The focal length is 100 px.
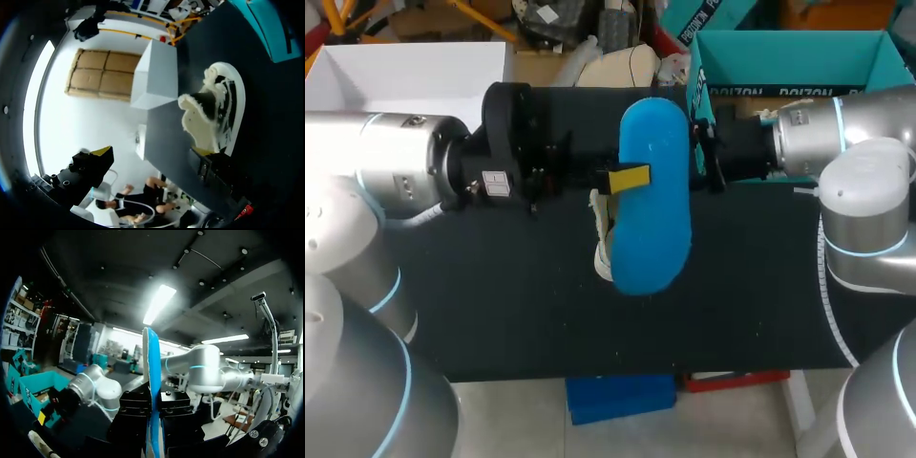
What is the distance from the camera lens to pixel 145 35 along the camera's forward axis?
1736 mm

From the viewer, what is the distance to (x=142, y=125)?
4.456 ft

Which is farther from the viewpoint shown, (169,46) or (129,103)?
(129,103)

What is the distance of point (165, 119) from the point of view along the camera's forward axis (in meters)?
0.508

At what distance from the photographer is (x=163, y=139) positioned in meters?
0.513

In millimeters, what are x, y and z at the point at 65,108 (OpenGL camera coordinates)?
(-1336, 84, -1206)

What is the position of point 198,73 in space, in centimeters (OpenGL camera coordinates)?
(16.2, 13.9, -31.1)

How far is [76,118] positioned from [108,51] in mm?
1177

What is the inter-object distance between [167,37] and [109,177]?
294.4 centimetres

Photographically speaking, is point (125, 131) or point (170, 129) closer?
point (170, 129)

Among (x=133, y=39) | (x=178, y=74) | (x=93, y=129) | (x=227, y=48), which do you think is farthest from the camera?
(x=133, y=39)

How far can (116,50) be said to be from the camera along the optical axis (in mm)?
1511

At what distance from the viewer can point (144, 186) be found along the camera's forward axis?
5.204 ft

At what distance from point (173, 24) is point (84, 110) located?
7.606 ft

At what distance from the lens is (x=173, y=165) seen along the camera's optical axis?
1.285ft

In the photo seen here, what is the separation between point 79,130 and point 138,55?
60.09 inches

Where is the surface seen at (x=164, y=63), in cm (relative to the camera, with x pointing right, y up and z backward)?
(5.9, 22.3, -42.0)

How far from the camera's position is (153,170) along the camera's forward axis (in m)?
1.637

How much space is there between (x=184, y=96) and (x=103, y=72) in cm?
152.1

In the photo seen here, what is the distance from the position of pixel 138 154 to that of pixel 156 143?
100.9cm

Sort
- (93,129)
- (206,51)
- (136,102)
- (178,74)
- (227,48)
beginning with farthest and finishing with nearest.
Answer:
(93,129) → (136,102) → (178,74) → (206,51) → (227,48)

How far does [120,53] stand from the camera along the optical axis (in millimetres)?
1434

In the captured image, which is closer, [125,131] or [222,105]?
[222,105]
